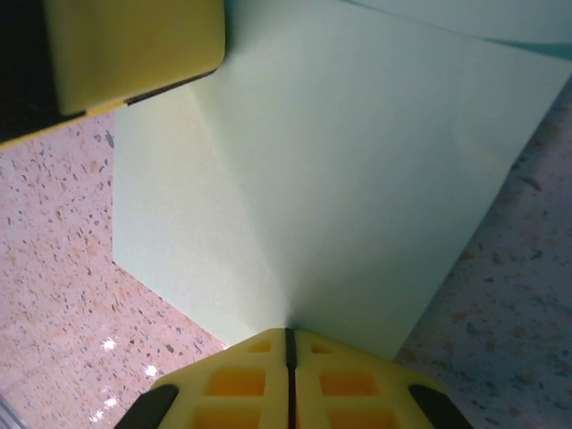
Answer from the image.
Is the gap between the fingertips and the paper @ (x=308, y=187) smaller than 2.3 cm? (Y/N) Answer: N
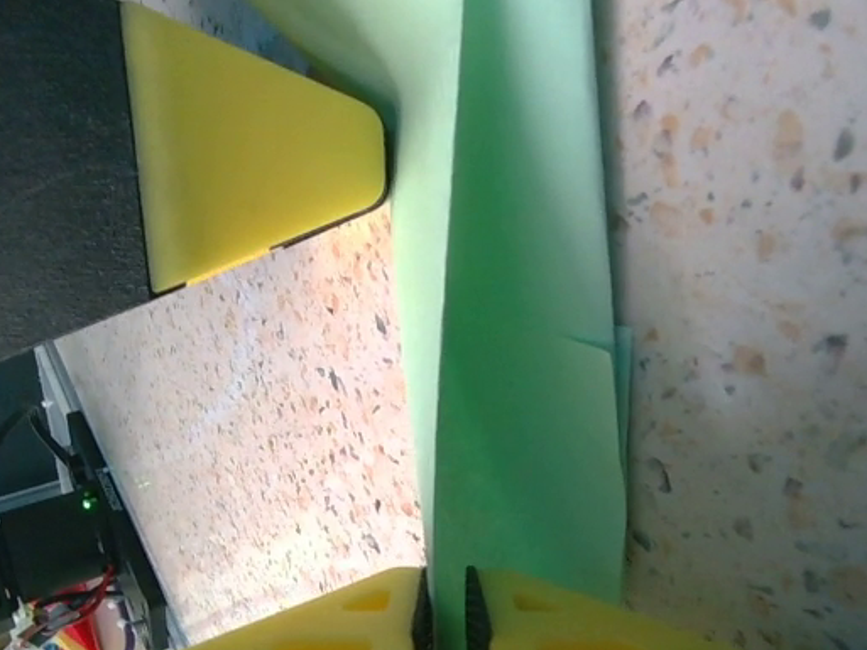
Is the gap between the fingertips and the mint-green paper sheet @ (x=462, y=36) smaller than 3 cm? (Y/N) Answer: N
